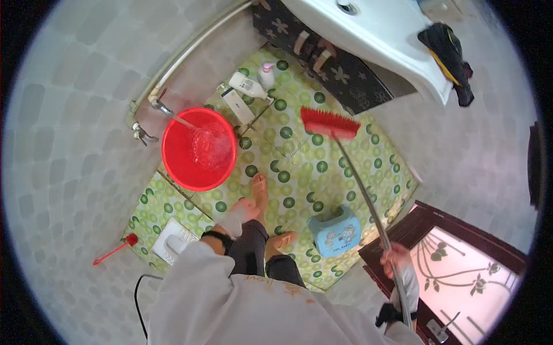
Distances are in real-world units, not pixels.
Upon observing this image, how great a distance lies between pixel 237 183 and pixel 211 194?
0.183 m

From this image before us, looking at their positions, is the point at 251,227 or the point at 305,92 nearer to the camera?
the point at 251,227

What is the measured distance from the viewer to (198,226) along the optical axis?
1.045m

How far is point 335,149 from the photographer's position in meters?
1.035

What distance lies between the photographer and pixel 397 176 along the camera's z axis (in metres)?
1.110

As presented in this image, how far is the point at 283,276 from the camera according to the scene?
2.210 ft

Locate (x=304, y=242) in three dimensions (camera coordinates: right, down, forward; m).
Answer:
(0.222, 0.517, 1.121)

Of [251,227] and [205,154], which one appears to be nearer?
[251,227]

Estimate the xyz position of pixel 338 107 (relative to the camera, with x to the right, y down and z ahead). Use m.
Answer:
(0.409, -0.373, 1.003)

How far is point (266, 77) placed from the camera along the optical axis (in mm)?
806

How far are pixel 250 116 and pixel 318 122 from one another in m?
0.407

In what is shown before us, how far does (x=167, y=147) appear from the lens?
928 millimetres

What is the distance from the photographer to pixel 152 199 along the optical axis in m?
1.013

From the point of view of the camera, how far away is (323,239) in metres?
0.937

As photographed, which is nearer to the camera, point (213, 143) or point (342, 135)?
point (213, 143)

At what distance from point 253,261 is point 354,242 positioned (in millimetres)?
793

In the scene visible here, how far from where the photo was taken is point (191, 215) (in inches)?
41.22

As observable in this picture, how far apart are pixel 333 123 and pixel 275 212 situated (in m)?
0.665

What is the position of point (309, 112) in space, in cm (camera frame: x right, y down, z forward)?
(22.1, -33.1, 101.0)

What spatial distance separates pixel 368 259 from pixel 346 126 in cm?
91.3

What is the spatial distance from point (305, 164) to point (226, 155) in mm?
473
